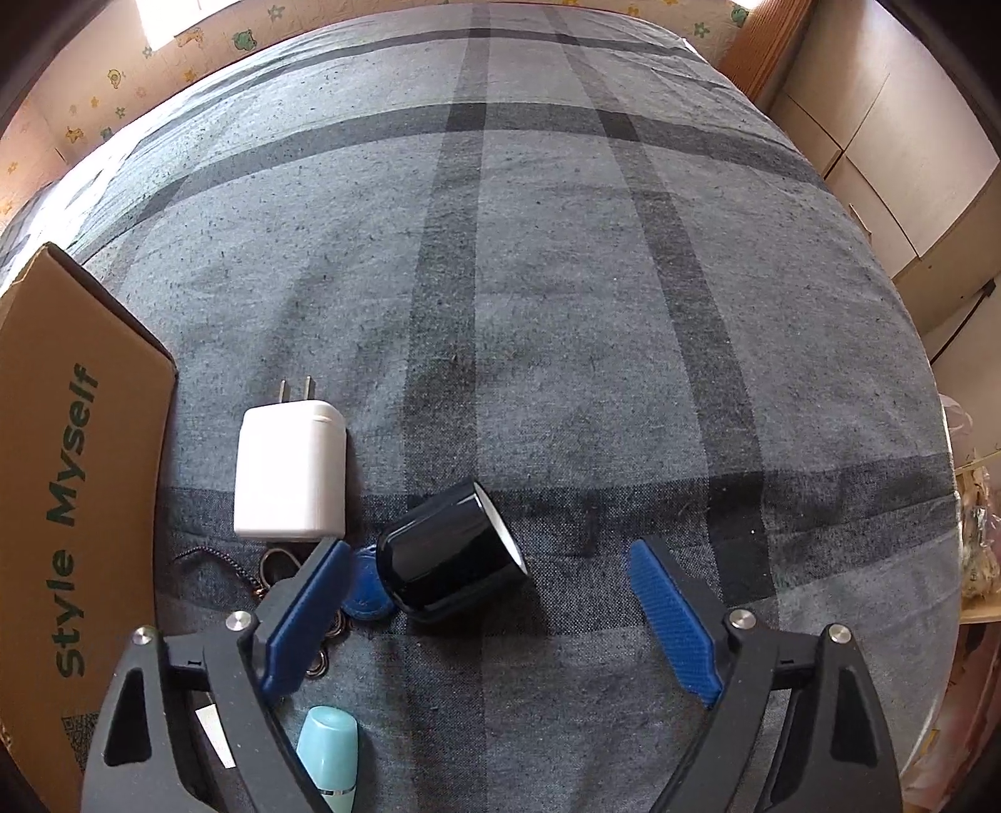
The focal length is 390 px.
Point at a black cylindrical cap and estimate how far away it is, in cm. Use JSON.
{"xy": [451, 551], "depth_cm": 10.3}
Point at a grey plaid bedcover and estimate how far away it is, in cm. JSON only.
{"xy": [564, 263], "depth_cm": 16.6}
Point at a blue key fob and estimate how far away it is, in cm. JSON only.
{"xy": [366, 591], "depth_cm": 12.5}
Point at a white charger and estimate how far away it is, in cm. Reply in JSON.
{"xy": [291, 469], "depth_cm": 12.1}
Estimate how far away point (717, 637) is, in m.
0.061
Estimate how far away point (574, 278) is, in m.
0.163
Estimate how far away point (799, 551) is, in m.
0.123
